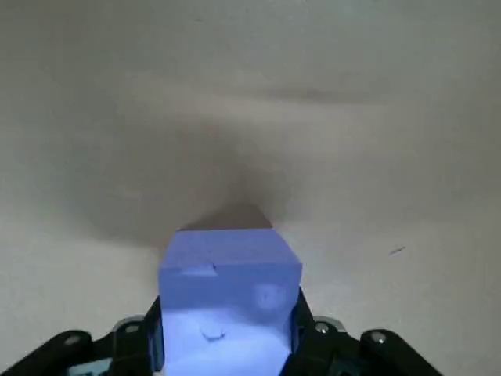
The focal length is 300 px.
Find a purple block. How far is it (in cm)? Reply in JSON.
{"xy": [230, 281], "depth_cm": 12.3}
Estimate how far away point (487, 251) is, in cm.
20.8
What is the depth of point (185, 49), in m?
0.167
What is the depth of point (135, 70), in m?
0.165
